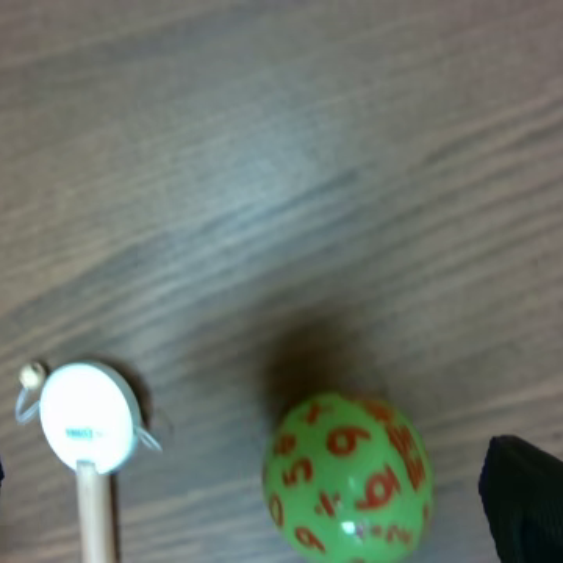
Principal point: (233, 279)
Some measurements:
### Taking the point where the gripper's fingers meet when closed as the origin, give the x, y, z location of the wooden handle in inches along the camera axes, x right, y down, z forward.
-2.5, 2.3, 5.3

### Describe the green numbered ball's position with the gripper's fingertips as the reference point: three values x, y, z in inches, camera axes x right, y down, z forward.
1.5, 1.2, 3.0

